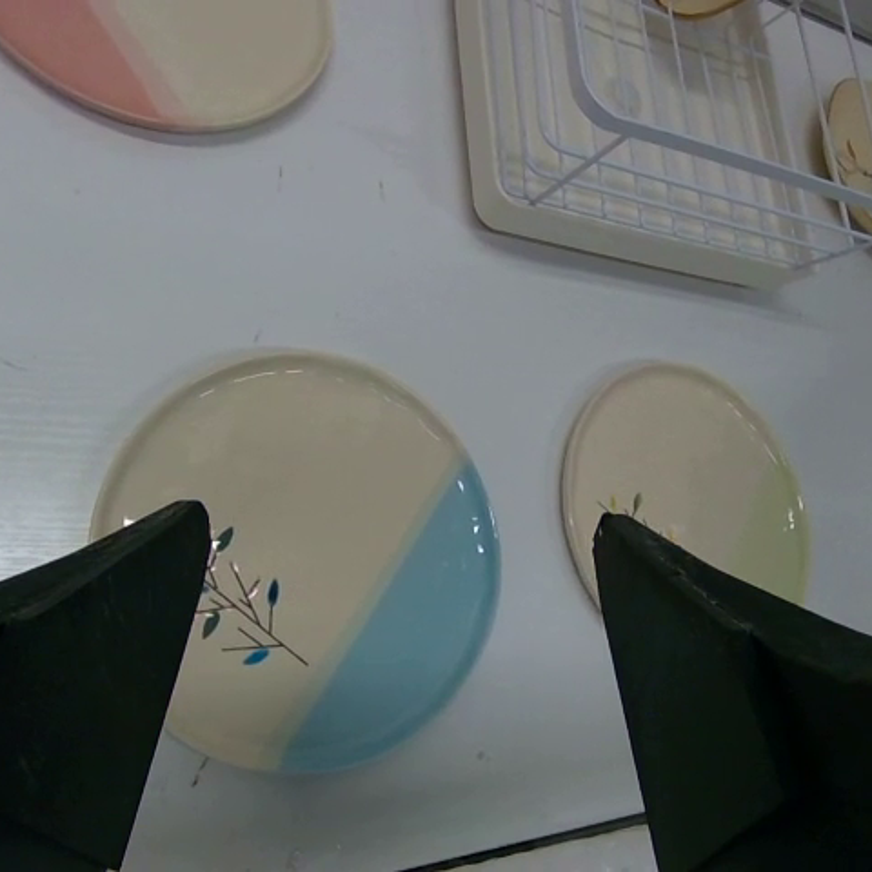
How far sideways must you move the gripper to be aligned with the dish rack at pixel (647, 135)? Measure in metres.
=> 0.111 m right
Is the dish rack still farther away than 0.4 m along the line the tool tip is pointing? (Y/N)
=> N
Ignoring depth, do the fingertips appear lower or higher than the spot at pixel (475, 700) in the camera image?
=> higher
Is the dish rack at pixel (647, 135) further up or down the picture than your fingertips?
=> up
